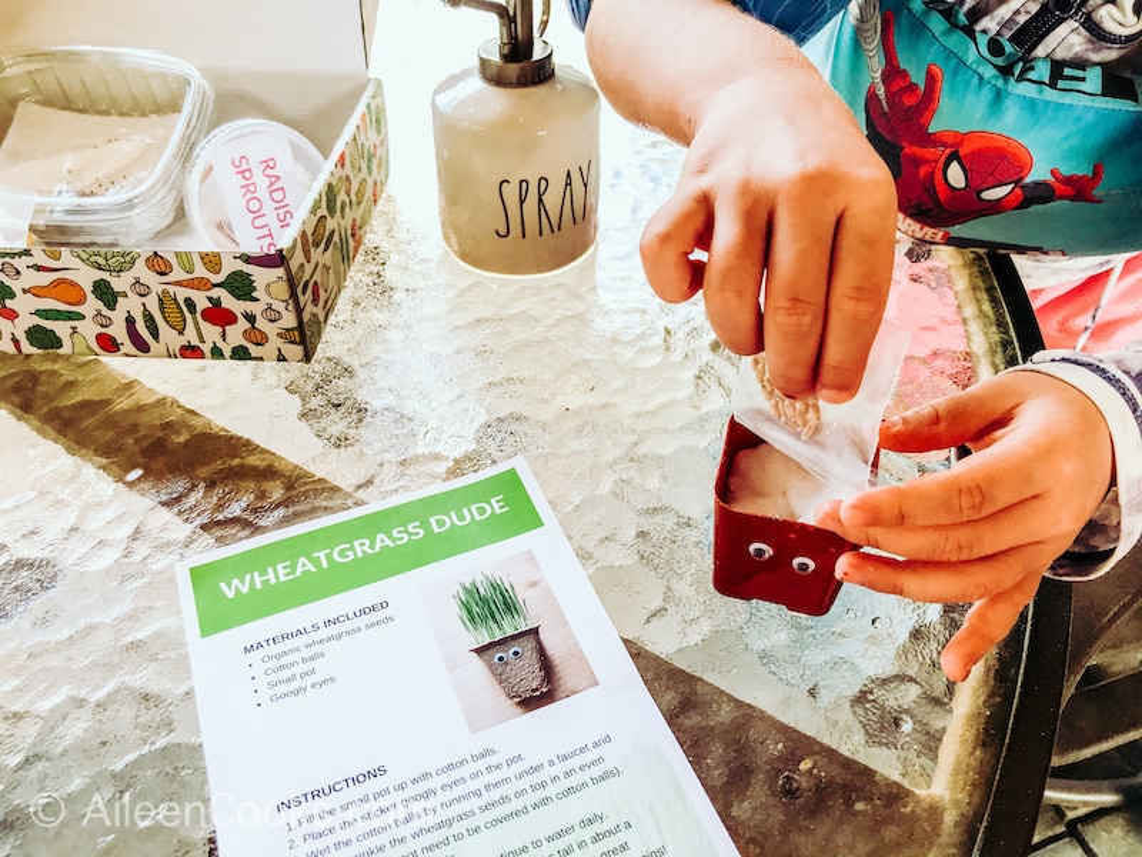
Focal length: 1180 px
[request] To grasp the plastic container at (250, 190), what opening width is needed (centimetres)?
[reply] 7.0 cm
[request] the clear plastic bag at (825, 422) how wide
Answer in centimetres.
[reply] 6.0 cm
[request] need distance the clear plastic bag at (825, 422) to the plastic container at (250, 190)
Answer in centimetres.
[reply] 31.1 cm
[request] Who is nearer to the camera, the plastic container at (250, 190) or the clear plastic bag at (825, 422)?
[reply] the clear plastic bag
